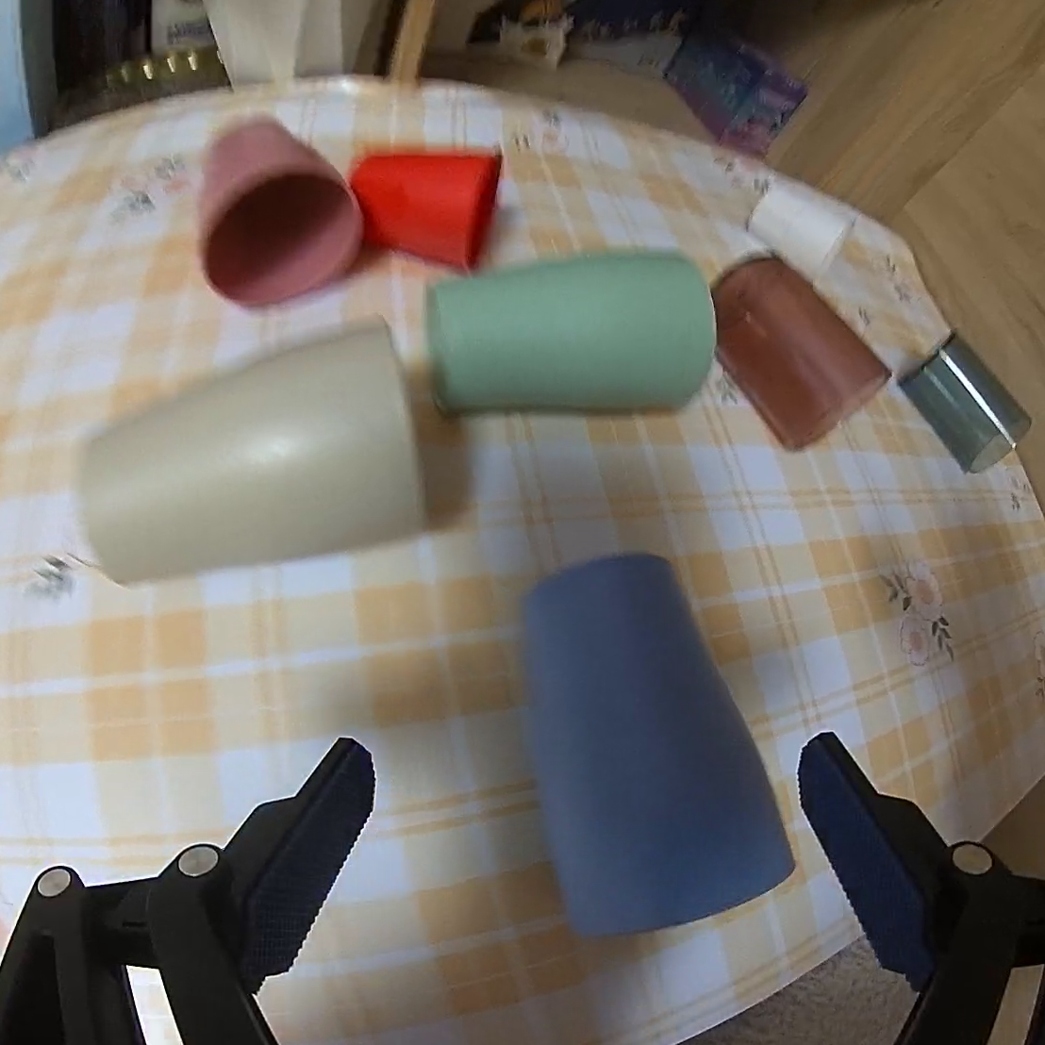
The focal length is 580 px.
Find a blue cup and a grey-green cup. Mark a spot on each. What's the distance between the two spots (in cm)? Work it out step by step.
Blue cup: at (657, 802), depth ≈ 13.8 cm
Grey-green cup: at (588, 333), depth ≈ 19.9 cm
Gap across the image ≈ 14.7 cm
Depth gap = 19.9 - 13.8 = 6.1 cm
Straight-line distance = √(gap across the image² + depth gap²) = √(14.7² + 6.1²) = 15.9 cm
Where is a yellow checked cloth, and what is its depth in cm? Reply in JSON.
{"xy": [846, 588], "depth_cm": 27.8}
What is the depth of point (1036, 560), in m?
0.390
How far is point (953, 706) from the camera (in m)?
0.283
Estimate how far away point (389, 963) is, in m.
0.152
